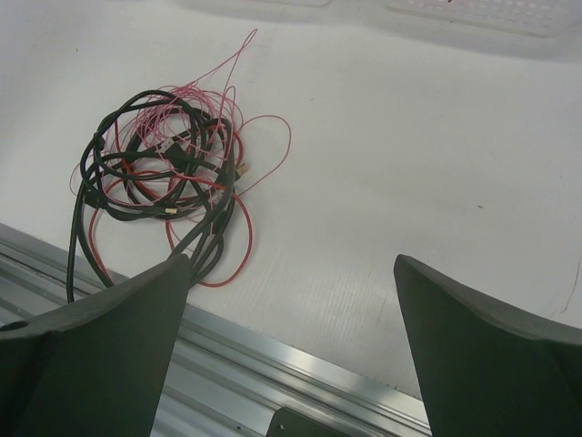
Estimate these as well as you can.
nearer item, the surface at (125, 96) vs the surface at (466, 180): the surface at (466, 180)
estimated depth of the surface at (25, 277): 42.3 centimeters
the surface at (459, 395) depth from viewpoint: 9.2 centimeters
